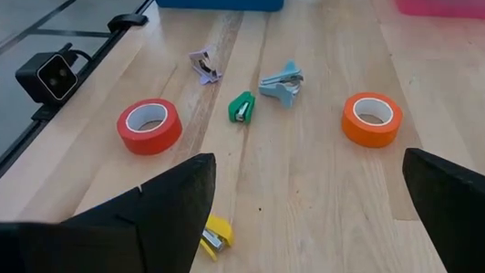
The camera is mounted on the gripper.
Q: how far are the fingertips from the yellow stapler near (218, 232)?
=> 15.8 centimetres
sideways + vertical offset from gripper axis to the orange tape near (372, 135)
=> 8.2 centimetres right and 7.4 centimetres down
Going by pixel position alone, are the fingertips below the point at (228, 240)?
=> no
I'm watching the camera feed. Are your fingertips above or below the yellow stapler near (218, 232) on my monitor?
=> above
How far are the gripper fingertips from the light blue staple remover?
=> 24.4 centimetres
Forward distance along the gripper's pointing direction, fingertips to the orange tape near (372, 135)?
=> 17.7 centimetres
